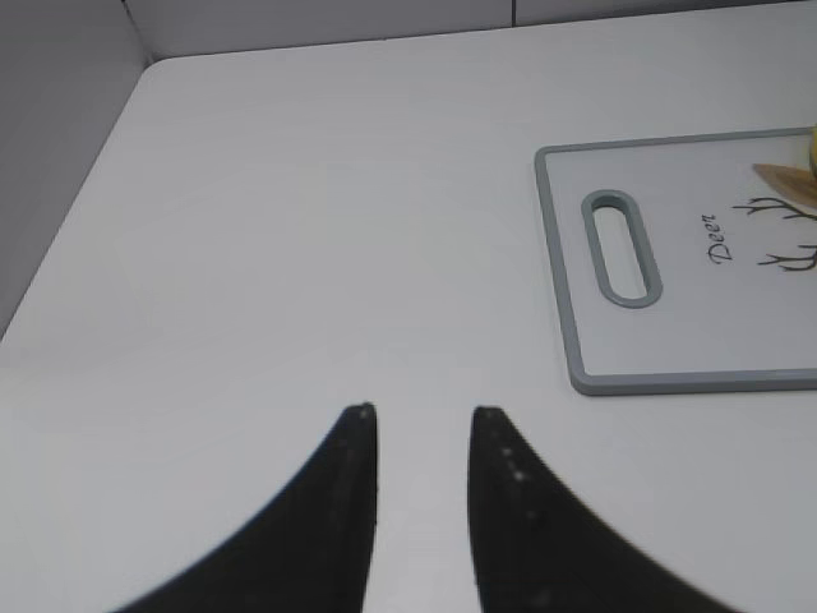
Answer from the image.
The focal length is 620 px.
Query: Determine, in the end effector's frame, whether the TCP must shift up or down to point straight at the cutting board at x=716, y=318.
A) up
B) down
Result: B
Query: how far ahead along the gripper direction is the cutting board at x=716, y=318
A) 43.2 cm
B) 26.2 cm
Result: B
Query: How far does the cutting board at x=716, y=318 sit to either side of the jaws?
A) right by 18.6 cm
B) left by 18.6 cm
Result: A
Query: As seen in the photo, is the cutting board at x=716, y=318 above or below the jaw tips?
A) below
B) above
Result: B
